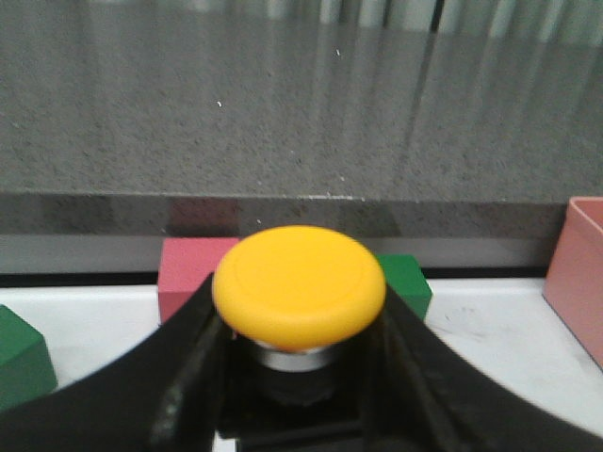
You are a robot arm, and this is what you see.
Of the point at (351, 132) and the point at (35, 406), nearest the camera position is the point at (35, 406).
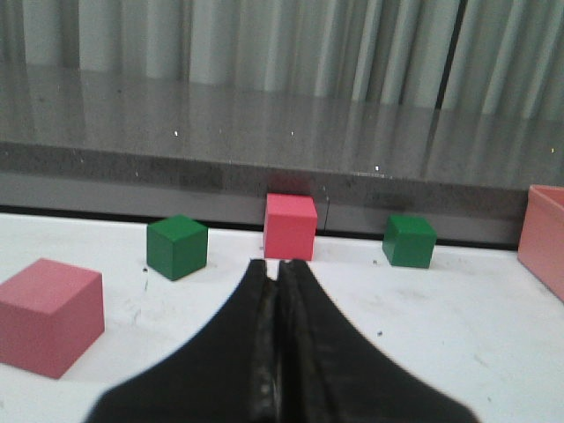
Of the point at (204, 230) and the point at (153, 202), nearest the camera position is the point at (204, 230).
